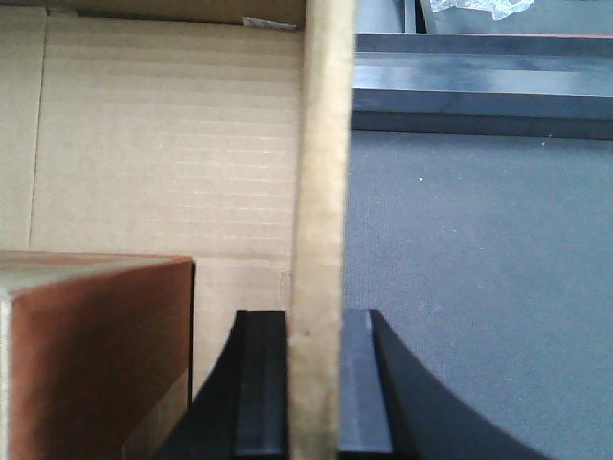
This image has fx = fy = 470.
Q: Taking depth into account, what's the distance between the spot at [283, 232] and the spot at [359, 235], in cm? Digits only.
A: 34
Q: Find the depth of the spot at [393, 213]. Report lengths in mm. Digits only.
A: 614
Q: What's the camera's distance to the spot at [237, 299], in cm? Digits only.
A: 26
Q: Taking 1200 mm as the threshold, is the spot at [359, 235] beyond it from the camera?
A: nope
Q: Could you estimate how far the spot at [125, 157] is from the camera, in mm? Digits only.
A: 249
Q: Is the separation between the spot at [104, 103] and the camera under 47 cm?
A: yep
